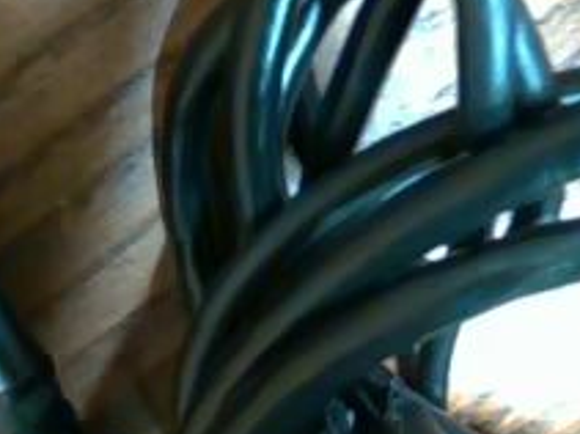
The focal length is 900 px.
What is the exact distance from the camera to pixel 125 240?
91 millimetres

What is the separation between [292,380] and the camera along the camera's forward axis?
65 millimetres

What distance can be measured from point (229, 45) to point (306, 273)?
22 mm

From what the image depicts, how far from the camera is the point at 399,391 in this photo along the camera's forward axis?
0.092 m

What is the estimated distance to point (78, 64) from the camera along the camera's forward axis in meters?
0.083

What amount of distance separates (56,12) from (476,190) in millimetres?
43

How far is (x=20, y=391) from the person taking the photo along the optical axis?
0.084m

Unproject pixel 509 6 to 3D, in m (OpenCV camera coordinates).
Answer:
(0.015, -0.014, 0.060)

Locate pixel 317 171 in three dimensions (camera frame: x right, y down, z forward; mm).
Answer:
(3, -4, 80)

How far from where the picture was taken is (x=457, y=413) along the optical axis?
0.367ft

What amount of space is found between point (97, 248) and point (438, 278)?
4.1 cm

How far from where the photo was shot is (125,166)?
8.8 cm

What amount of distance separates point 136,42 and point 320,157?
0.069 ft

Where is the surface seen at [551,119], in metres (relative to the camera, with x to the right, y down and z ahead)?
(0.018, -0.007, 0.061)

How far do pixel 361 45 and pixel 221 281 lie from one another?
0.023 metres

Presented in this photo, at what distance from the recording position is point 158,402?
0.324ft

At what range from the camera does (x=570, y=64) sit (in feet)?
0.320
